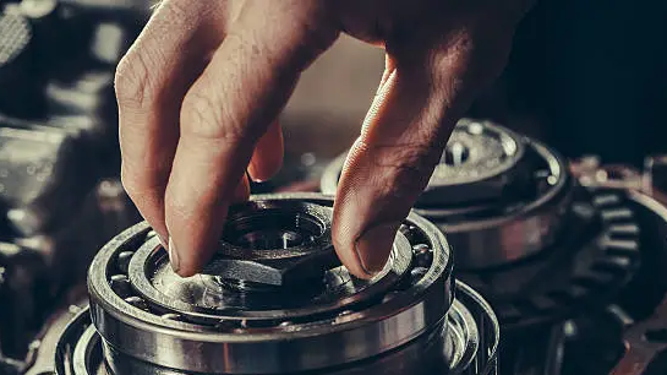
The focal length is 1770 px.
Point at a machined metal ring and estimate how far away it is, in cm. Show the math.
Position in the image: (268, 325)
Endpoints: (92, 315), (452, 300)
Apparent span = sqrt((452 - 92)^2 + (315 - 300)^2) = 360 px
Actual span: about 9.8 cm
Distance = focal length * actual span / apparent span = 1770 * 9.8 / 360 = 48.2 cm
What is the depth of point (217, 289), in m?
0.499
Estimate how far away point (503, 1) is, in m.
0.480
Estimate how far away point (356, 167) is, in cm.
47.9
